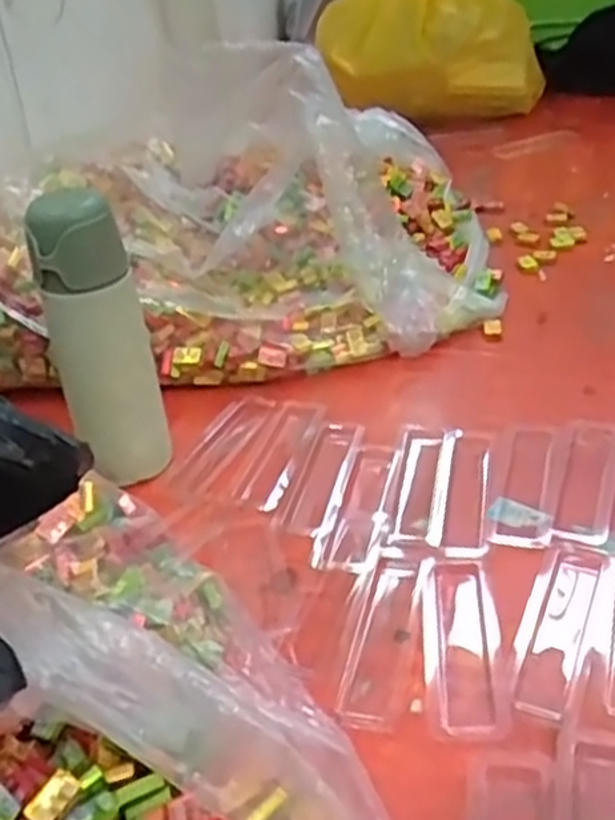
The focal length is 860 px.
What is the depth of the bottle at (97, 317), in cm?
66.1
